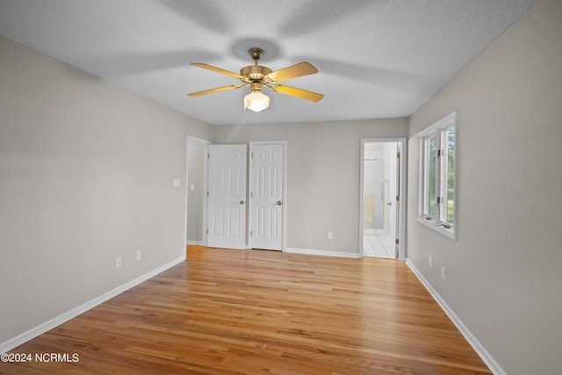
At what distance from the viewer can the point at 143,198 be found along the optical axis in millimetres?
3420

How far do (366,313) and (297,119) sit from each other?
10.4 ft

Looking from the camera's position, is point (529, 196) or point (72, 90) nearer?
point (529, 196)

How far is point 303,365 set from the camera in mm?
1889

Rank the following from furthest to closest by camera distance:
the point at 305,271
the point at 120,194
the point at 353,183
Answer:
the point at 353,183 → the point at 305,271 → the point at 120,194

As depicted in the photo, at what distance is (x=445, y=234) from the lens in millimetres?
2734

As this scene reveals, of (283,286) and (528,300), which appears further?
(283,286)

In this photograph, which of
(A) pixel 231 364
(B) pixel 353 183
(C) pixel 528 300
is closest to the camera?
(C) pixel 528 300

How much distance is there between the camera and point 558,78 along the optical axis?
1.39 meters

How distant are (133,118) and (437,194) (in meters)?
3.69

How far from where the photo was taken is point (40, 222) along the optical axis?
7.34 ft

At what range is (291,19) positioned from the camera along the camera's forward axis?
1.73 meters

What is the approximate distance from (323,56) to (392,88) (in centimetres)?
117

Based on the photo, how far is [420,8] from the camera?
5.25ft

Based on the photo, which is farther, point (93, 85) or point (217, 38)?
point (93, 85)

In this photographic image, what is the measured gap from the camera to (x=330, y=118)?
448 centimetres

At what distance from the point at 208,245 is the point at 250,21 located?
167 inches

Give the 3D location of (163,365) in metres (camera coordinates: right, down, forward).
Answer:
(-0.82, 1.25, 1.88)

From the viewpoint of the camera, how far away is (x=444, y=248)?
2.83m

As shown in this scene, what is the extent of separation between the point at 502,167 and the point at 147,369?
281 cm

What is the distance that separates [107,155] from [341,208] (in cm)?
348

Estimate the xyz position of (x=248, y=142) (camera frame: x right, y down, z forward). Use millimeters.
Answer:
(-604, -843, 5059)

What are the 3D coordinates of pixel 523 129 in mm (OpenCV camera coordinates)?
(1481, -354, 1639)
